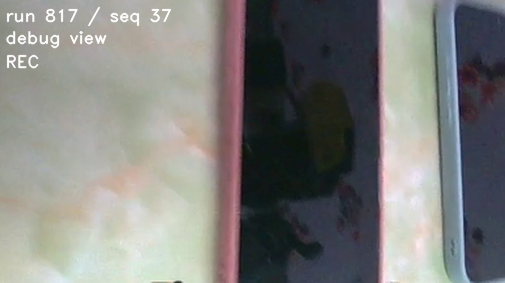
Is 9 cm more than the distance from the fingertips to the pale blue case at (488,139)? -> No.
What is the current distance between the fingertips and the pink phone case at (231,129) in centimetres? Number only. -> 9.2
